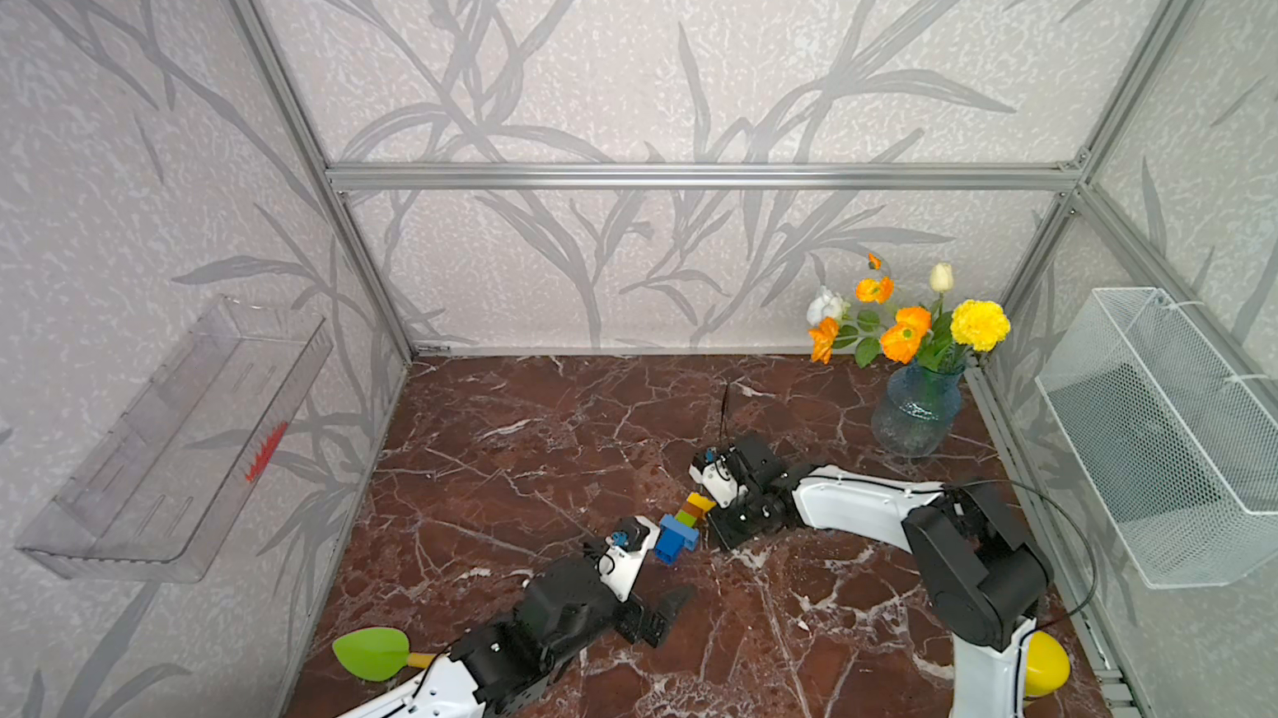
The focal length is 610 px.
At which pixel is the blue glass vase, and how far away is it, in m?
(916, 407), 0.994 m
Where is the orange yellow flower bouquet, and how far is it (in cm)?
(938, 338), 88.7 cm
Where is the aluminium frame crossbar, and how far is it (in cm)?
(1003, 176), 95.8 cm
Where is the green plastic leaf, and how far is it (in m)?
(376, 653), 0.847 m
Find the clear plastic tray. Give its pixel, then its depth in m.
(163, 477), 0.686 m
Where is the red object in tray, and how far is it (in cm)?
(273, 440), 70.1 cm
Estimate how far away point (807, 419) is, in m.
1.127
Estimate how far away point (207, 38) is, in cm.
74.4
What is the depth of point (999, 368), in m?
1.243
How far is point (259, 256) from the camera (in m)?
0.840
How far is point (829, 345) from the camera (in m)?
0.913
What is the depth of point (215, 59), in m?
0.759
